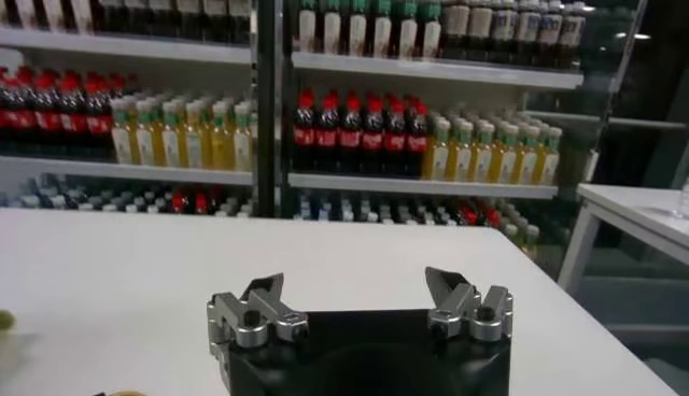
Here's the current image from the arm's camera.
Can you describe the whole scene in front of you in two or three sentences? A white tabletop stretches out in front of my gripper, with most of its surface clear. Behind it are shelves stocked with rows of bottles, including dark ones with red caps and yellow ones with pale caps. Another white table stands off to the right.
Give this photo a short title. White Table Before Stocked Drink Shelves
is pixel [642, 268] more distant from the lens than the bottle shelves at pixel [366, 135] Yes
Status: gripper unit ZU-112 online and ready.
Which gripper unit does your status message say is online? The status message says gripper unit ZU-112 is online.
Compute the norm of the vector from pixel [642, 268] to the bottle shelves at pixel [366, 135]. 80.2 inches
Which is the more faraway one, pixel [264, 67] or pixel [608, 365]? Pixel [264, 67]
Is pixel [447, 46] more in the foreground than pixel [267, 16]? No
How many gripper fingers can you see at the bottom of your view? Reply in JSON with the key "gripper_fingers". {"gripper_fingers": 2}
